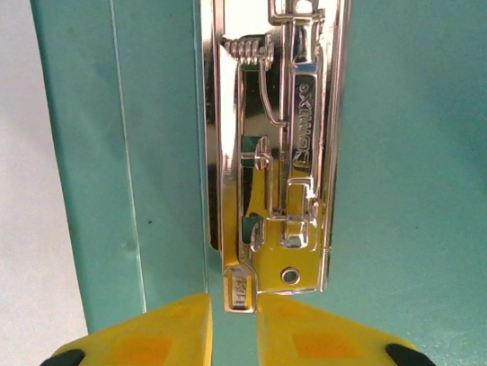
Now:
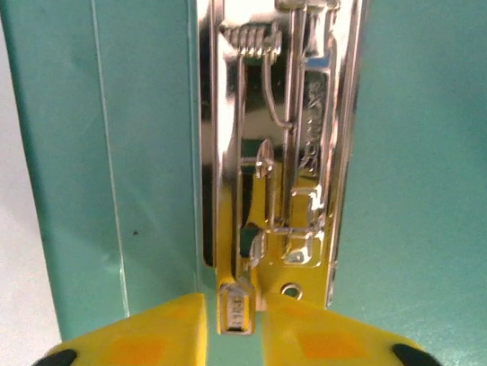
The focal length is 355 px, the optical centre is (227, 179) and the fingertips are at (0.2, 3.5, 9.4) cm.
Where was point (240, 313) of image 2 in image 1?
[244, 292]
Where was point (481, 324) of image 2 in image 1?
[469, 305]
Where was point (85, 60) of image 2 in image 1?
[107, 70]
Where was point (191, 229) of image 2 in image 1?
[199, 219]
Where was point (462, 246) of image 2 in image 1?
[447, 233]
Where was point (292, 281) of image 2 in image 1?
[291, 264]
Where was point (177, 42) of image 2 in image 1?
[185, 53]
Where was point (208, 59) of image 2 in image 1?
[211, 67]
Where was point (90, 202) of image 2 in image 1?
[110, 195]
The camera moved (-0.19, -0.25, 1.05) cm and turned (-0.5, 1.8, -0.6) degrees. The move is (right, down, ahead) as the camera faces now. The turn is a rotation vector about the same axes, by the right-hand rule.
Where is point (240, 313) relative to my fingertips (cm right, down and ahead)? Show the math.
Same point in image 1: (244, 292)
Lens distortion: small
With the camera's turn undone = (244, 292) rotated by (0.5, -1.8, 0.6) degrees = (232, 289)
Parallax in y = 289 - 313 = -24 px
Pixels from centre = 289 - 179 = 110 px
Depth = (focal length · move down - pixels from centre · move ahead) / parallax = (355 · (-0.25) - 110 · 1.05) / (-24) = (-88.75 - 115.5) / (-24) = -204.25 / (-24) = 8.5 cm
Right of the camera = (x - centre x) · depth / focal length = (240 - 227) · 8.5 / 355 = 0.3 cm
Down from the camera = (y - centre y) · depth / focal length = (313 - 179) · 8.5 / 355 = 3.2 cm
From the fingertips = (right, down, depth) - fingertips = (0.3, 3.2, 8.5) - (0.2, 3.5, 9.4) = (0.1, -0.3, -0.9) cm
Between the fingers? yes
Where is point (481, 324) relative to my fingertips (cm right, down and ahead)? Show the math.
Same point in image 1: (469, 305)
Lens distortion: small
With the camera's turn undone = (469, 305) rotated by (0.5, -1.8, 0.6) degrees = (451, 301)
Parallax in x = 451 - 481 = -30 px
Pixels from centre = 451 - 227 = 224 px
Depth = (focal length · move right - pixels from centre · move ahead) / parallax = (355 · (-0.19) - 224 · 1.05) / (-30) = (-67.45 - 235.2) / (-30) = -302.65 / (-30) = 10.1 cm
Right of the camera = (x - centre x) · depth / focal length = (481 - 227) · 10.1 / 355 = 7.2 cm
Down from the camera = (y - centre y) · depth / focal length = (324 - 179) · 10.1 / 355 = 4.1 cm
From the fingertips = (right, down, depth) - fingertips = (7.2, 4.1, 10.1) - (0.2, 3.5, 9.4) = (7.0, 0.6, 0.7) cm
Between the fingers? no
